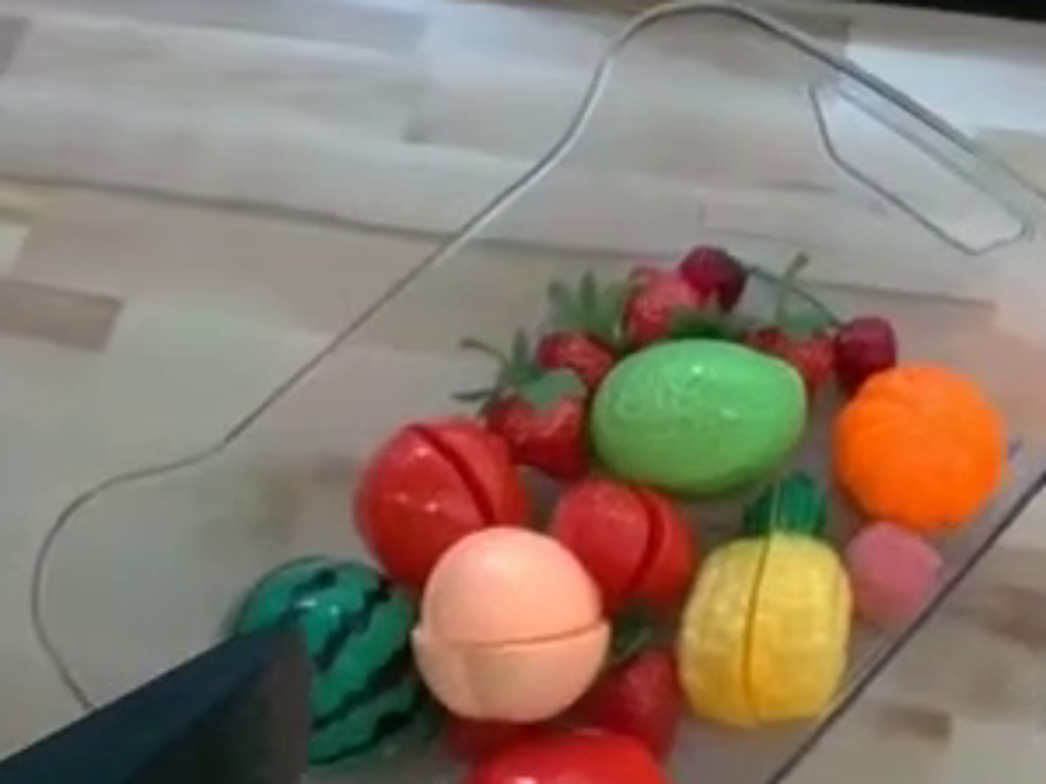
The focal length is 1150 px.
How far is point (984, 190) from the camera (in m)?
0.414
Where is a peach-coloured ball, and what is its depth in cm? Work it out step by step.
Pixel: (512, 621)
Endpoints: (418, 626), (610, 626)
Size in pixels = 610 − 418 = 192 px
Physical size ≈ 5.1 cm
Depth = focal length × physical size ÷ size in pixels = 1150 × 5.1 ÷ 192 = 30.5 cm
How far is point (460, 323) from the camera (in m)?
0.414
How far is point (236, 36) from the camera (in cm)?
47.7
